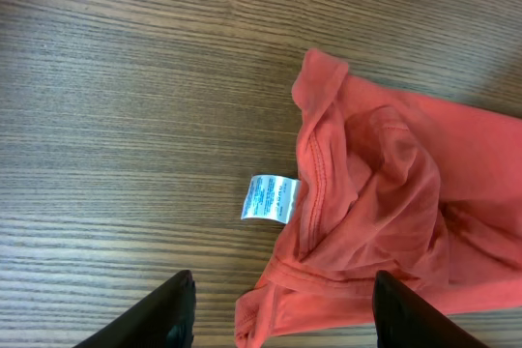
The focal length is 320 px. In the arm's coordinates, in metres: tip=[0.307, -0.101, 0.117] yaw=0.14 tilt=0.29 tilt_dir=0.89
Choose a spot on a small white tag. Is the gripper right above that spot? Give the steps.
Small white tag: pixel (274, 189)
Where the gripper would land: (245, 176)
Error right in the image ≈ 0.019 m
Error up in the image ≈ -0.009 m
Image right, in the arm's axes = (cos(yaw), sin(yaw)) = (cos(0.14), sin(0.14)) = (0.990, 0.140)
Image up, in the arm's axes = (-sin(yaw), cos(yaw)) = (-0.140, 0.990)
Move = error right × image right + error up × image up = 0.019 × (0.990, 0.140) + (-0.009) × (-0.140, 0.990) = (0.020, -0.006) m
Goal = tip + move = (0.307, -0.101) + (0.020, -0.006) = (0.327, -0.107) m
Length of the move = √(0.020² + (-0.006)²) = 0.021 m
Lined up (within 0.02 m)? 0.021 ≥ 0.02, so no
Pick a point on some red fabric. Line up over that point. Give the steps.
Red fabric: pixel (446, 199)
Where the gripper would land: (245, 176)
Error right in the image ≈ 0.152 m
Error up in the image ≈ -0.022 m
Image right, in the arm's axes = (cos(yaw), sin(yaw)) = (cos(0.14), sin(0.14)) = (0.990, 0.140)
Image up, in the arm's axes = (-sin(yaw), cos(yaw)) = (-0.140, 0.990)
Move = error right × image right + error up × image up = 0.152 × (0.990, 0.140) + (-0.022) × (-0.140, 0.990) = (0.154, 0.000) m
Goal = tip + move = (0.307, -0.101) + (0.154, 0.000) = (0.461, -0.101) m
Length of the move = √(0.154² + 0.000²) = 0.154 m
Lined up to begin with (within 0.02 m)? 0.154 ≥ 0.02, so no
